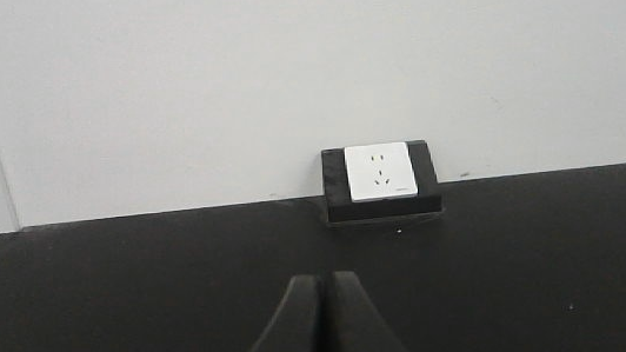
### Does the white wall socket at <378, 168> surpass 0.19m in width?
no

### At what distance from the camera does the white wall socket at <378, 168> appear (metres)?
0.758

